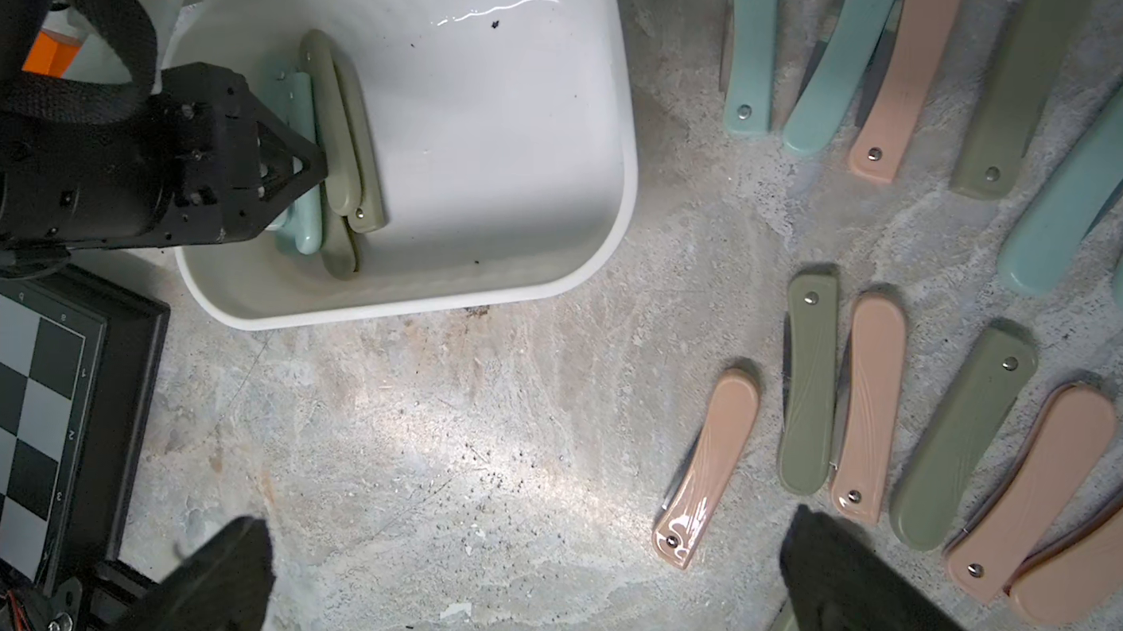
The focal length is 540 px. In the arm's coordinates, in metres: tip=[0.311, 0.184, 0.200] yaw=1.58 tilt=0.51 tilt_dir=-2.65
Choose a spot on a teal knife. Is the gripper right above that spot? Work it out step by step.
Teal knife: pixel (1106, 159)
Going straight down, the gripper lands at: (612, 334)
Offset right in the image: about 0.205 m
Offset up in the image: about 0.081 m
Image right, in the arm's axes = (cos(yaw), sin(yaw)) = (cos(1.58), sin(1.58)) = (-0.009, 1.000)
Image up, in the arm's axes = (-sin(yaw), cos(yaw)) = (-1.000, -0.009)
Move = offset right * image right + offset up * image up = 0.205 * (-0.009, 1.000) + 0.081 * (-1.000, -0.009) = (-0.083, 0.204) m
Goal = tip + move = (0.311, 0.184) + (-0.083, 0.204) = (0.228, 0.388) m
Distance to move = sqrt((-0.083)^2 + 0.204^2) = 0.220 m
Lined up (within 0.02 m)? 0.220 >= 0.02, so no
